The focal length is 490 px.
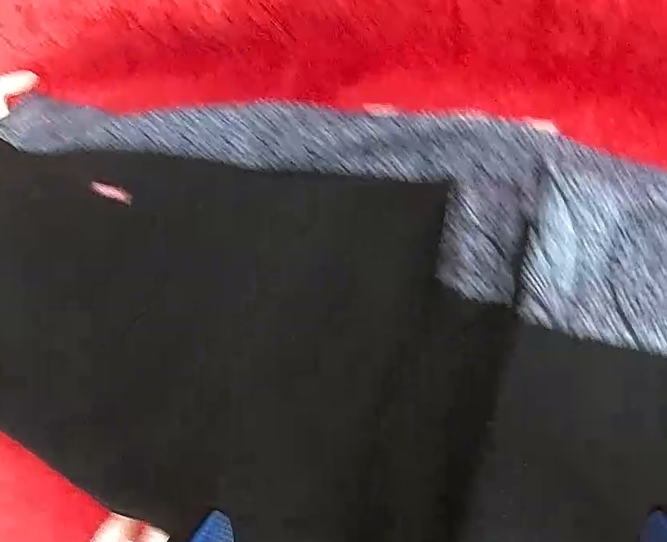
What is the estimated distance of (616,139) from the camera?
0.198 m

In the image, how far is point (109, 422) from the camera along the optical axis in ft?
0.635

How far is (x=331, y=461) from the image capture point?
0.494 feet

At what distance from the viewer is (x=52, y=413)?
207 millimetres

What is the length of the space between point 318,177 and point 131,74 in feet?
0.673

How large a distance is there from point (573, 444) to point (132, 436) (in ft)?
0.557

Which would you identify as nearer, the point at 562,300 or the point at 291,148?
the point at 562,300

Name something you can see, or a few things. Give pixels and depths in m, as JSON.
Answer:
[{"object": "red cloth", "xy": [604, 21], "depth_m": 0.166}, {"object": "pants", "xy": [255, 338], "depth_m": 0.185}]

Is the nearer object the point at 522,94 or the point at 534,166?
the point at 534,166

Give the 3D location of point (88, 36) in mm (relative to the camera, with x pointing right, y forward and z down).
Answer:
(-174, 278, -167)

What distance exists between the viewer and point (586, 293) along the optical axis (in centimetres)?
12.9

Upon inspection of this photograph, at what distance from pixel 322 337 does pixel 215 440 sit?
0.183 feet

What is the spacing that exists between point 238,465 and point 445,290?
96 millimetres

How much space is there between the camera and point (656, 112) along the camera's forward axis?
0.192m

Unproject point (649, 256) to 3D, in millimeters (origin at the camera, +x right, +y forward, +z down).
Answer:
(93, 124, -8)

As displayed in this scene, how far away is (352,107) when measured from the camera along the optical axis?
10.50 inches

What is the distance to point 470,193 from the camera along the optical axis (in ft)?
0.552

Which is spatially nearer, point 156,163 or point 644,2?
point 644,2
